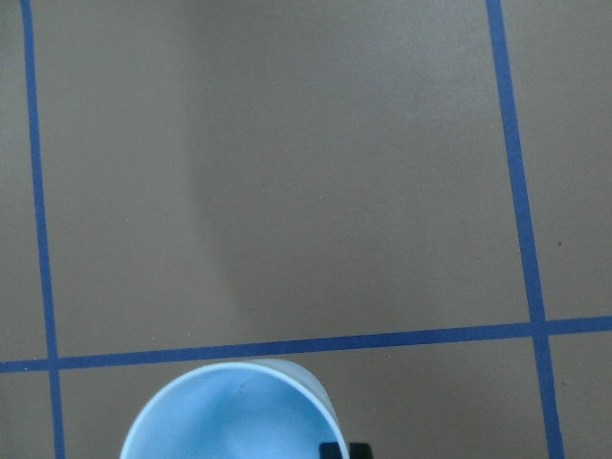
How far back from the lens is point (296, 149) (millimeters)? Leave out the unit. 346
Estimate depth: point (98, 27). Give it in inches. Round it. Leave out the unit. 15
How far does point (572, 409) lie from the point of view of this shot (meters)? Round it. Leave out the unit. 0.30
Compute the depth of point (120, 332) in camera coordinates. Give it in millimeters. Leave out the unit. 371
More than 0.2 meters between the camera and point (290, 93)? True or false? true
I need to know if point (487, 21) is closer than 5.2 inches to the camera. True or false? false
